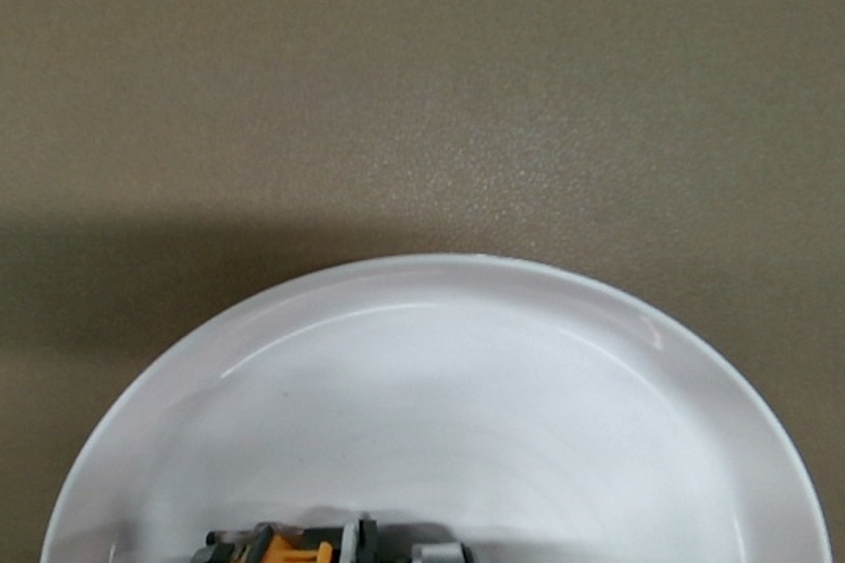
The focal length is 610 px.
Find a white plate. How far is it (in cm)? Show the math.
Location: (511, 404)
Opposite edges: (58, 505), (808, 480)
Size in pixels = √((808 − 58)² + (505 − 480)²) = 750 px
True size ≈ 16.6 cm
Depth = focal length × true size / size in pixels = 610 × 16.6 / 750 = 13.5 cm
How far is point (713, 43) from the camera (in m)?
0.133
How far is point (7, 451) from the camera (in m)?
0.152
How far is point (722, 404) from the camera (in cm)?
13.6
